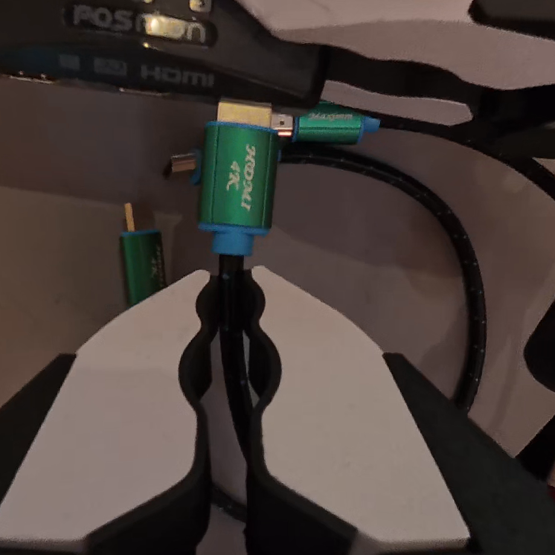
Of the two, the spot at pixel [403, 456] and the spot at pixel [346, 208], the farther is the spot at pixel [346, 208].
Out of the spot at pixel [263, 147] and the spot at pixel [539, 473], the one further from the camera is the spot at pixel [539, 473].
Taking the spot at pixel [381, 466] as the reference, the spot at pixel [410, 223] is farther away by 14.9 centimetres.
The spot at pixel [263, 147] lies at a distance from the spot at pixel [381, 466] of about 8.5 centimetres.
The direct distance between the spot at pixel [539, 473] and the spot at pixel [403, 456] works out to 28.3 centimetres.
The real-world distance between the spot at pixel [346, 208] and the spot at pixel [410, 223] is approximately 3.2 centimetres.
